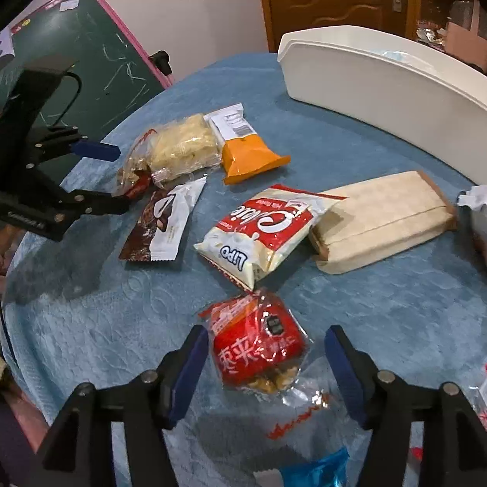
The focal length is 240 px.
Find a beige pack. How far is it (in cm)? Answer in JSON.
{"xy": [382, 221], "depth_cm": 13.6}
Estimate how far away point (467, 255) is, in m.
0.13
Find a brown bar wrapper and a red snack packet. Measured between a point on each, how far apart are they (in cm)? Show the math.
Brown bar wrapper: pixel (165, 221), depth ≈ 15.5 cm
Red snack packet: pixel (258, 345), depth ≈ 10.0 cm
Offset across the image ≈ 9.5 cm
Depth offset = 15.5 − 10.0 = 5.5 cm
Total distance = √(offset across the image² + depth offset²) = √(9.5² + 5.5²) = 11.0 cm
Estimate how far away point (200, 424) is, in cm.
11.2
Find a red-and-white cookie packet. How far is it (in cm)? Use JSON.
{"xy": [262, 237], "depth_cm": 11.7}
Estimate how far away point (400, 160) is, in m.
0.18
